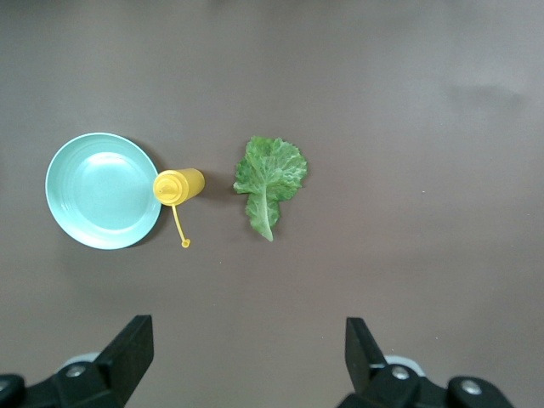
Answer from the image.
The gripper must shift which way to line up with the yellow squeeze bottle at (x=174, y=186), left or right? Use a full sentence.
Aligning the TCP with the yellow squeeze bottle at (x=174, y=186) requires a shift to the left.

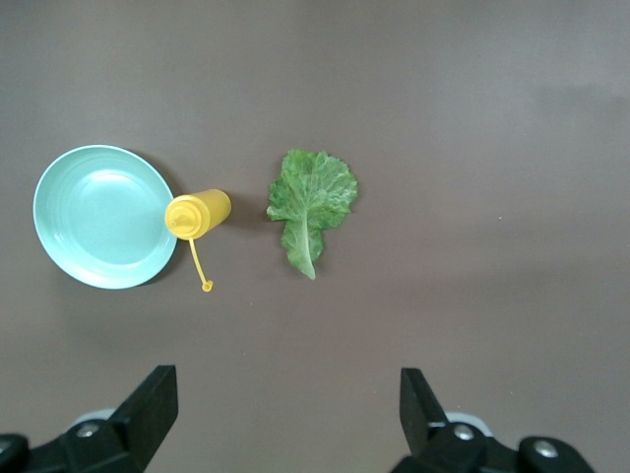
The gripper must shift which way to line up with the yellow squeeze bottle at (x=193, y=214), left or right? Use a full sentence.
Aligning the TCP with the yellow squeeze bottle at (x=193, y=214) requires a shift to the left.

